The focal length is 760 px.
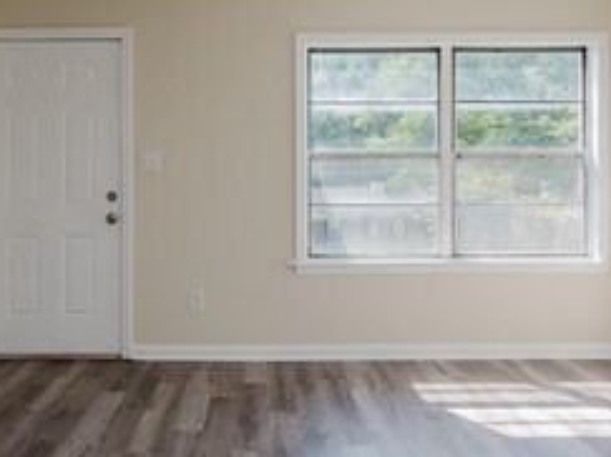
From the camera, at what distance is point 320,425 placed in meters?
3.77

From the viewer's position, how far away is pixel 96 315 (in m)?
4.99

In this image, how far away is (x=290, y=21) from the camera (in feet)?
16.5

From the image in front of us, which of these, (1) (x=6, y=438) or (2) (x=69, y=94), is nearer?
(1) (x=6, y=438)

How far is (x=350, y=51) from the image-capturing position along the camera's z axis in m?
5.14

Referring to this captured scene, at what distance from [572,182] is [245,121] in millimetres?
2255

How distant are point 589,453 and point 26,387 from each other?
9.64ft

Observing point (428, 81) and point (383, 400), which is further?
point (428, 81)

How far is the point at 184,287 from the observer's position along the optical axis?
16.5 ft

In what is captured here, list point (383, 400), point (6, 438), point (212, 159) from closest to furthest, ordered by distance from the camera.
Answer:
point (6, 438)
point (383, 400)
point (212, 159)

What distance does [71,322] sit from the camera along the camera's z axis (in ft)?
16.3

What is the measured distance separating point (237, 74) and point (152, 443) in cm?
255

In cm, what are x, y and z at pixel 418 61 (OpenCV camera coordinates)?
(74, -114, 521)

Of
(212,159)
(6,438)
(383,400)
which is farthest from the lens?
(212,159)

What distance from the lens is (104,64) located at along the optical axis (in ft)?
16.1

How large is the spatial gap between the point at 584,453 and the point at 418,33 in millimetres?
2823

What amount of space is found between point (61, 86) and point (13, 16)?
572 mm

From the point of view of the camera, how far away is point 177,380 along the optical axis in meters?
4.54

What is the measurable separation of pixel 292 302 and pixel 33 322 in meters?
1.74

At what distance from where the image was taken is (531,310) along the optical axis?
17.3 feet

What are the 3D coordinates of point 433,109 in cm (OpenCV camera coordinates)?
(84, -82, 524)

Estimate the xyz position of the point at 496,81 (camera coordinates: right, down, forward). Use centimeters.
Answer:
(127, -101, 527)
